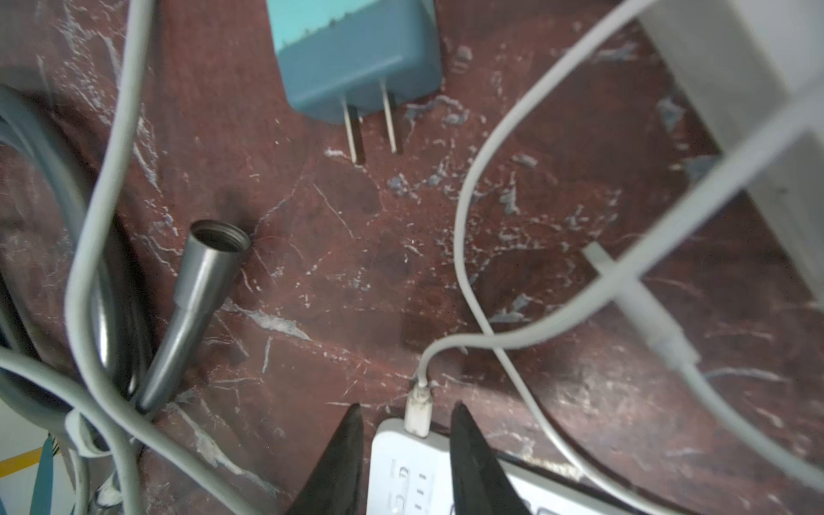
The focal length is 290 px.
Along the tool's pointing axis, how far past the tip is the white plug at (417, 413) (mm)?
About 13 mm

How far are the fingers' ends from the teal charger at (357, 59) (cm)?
About 9.9 cm

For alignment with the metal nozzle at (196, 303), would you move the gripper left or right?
Left

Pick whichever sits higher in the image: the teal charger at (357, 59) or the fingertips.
The teal charger at (357, 59)

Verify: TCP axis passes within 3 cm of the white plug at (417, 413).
Yes

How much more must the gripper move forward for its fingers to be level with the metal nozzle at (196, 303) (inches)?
About 1.5 in

